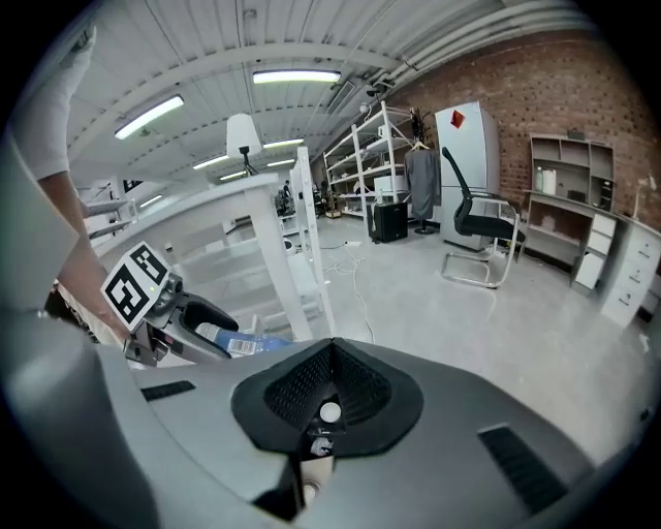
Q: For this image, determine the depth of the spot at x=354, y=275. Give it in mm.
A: 1388 mm
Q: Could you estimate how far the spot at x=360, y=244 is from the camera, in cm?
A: 208.1 cm
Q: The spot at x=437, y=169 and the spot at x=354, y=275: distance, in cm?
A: 172.8 cm
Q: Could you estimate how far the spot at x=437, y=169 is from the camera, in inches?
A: 62.4 in
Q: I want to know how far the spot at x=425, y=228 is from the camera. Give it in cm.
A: 214.6 cm
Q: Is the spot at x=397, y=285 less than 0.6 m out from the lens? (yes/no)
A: No
